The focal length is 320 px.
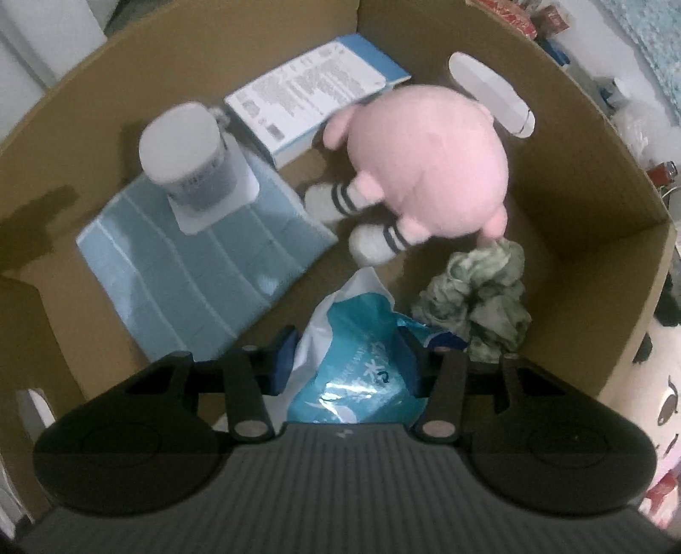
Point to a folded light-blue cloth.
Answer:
(200, 273)

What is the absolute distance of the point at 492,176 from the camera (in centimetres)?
14.8

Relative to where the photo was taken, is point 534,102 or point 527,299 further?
point 527,299

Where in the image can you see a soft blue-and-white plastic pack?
(358,354)

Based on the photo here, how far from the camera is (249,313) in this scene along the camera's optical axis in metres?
0.19

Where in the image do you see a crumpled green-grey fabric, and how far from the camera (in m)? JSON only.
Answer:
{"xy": [481, 294], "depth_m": 0.175}

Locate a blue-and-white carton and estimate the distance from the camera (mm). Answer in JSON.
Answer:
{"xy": [307, 90], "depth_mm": 191}

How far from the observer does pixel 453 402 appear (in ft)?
0.22

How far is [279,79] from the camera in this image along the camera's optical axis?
188 millimetres

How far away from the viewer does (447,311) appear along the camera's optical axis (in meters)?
0.18

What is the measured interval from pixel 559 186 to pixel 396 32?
0.16 m

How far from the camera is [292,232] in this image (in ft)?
0.66

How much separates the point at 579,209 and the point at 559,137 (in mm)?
50

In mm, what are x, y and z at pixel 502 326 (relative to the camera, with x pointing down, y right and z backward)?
(30, 94, -169)

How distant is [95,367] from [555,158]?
347 mm

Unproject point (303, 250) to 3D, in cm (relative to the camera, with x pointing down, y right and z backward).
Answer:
(-1.5, -2.4, -20.2)

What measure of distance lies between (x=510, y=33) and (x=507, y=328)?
0.580 ft

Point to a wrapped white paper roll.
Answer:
[187,158]

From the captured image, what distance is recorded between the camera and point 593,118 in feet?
0.40

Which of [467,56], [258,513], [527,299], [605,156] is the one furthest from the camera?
[527,299]

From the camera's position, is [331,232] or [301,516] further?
[331,232]

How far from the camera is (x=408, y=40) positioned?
0.603ft
